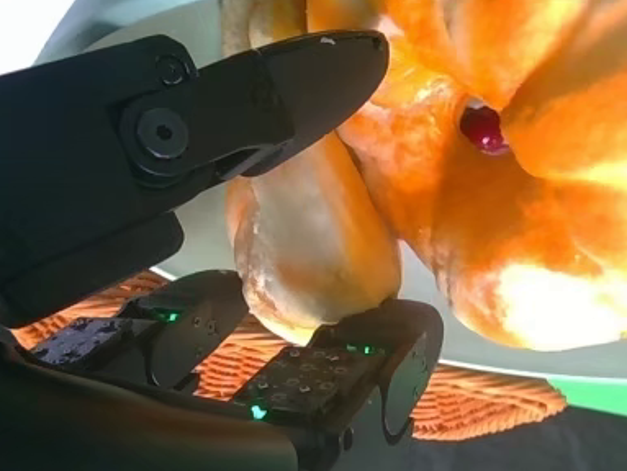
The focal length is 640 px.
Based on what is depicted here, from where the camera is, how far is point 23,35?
24.8 cm

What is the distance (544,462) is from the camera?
870 millimetres

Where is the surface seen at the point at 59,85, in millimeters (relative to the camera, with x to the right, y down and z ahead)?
(-30, -17, 75)

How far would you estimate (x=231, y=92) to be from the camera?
0.289 ft

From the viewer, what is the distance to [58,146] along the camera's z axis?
7.4cm

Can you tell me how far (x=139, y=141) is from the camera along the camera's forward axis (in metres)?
0.078

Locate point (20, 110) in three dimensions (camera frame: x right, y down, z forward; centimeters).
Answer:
(-3.3, -1.4, 7.2)

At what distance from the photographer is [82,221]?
0.246ft

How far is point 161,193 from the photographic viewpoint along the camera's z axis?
8.2cm

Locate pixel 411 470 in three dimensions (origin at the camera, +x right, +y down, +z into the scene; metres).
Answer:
(0.132, 0.317, 0.834)

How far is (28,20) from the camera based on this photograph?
0.786 feet

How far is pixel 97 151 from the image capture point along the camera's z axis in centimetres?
7.7
